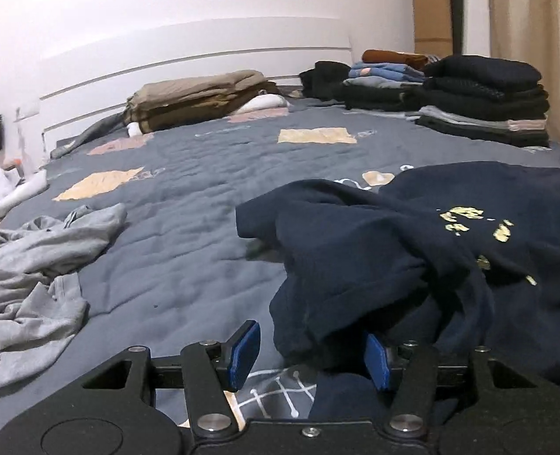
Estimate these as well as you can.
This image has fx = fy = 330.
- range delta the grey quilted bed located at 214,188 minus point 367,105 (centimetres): -64
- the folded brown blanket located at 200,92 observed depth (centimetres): 124
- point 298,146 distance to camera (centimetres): 73
